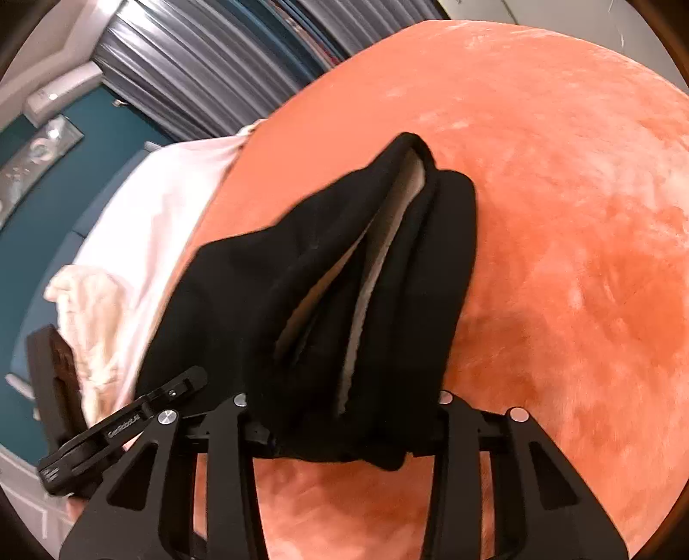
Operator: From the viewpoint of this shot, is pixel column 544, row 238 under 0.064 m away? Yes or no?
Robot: No
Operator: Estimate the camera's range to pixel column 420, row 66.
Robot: 0.398 m
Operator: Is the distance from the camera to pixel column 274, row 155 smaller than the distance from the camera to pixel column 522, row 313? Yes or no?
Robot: No
